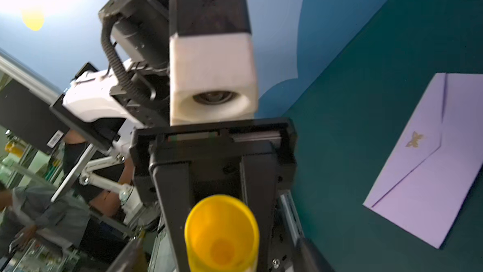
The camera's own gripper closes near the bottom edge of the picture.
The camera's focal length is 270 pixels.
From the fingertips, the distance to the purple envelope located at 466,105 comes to 415 millimeters.
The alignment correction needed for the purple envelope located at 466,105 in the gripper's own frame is 320 millimeters to the right and 76 millimeters down.
